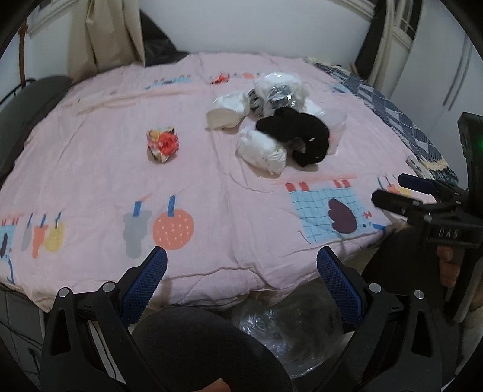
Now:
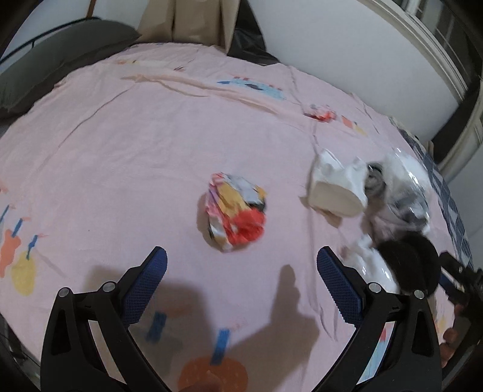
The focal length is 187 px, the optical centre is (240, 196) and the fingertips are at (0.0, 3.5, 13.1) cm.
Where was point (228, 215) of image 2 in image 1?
[157, 140]
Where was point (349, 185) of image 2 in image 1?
[221, 105]
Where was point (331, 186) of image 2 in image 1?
[213, 112]
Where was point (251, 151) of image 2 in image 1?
[171, 118]
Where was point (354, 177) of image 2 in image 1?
[226, 100]
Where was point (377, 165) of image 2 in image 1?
[254, 90]
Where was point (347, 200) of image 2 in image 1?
[227, 114]
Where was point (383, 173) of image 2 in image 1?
[256, 91]
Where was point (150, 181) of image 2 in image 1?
[120, 154]
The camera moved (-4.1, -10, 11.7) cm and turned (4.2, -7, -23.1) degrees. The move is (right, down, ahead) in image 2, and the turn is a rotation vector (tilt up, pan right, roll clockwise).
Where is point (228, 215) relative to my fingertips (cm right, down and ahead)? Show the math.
Match in image 1: (157, 140)
Lens distortion: too large to triangulate
Depth by eye: about 11.8 cm
Right of the camera = (x - centre x) * depth / focal length = (228 - 240) * 11.8 / 187 = -0.8 cm
Down from the camera = (y - centre y) * depth / focal length = (215 - 196) * 11.8 / 187 = 1.2 cm
Offset = (right, down, depth) - fingertips = (-0.8, 1.2, 11.8) - (0.0, 3.5, 13.1) = (-0.8, -2.3, -1.3) cm
If I closed now, would that point be between the fingertips? no
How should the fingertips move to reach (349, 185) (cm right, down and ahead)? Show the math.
Match in image 1: (221, 105)
Lens distortion: too large to triangulate
Depth by eye: about 14.4 cm
Right of the camera: about 9.5 cm
Down from the camera: about -1.0 cm
Offset = (right, down, depth) - fingertips = (9.5, -1.0, 14.4) - (0.0, 3.5, 13.1) = (9.5, -4.5, 1.3) cm
If I closed now, would that point be between the fingertips? no
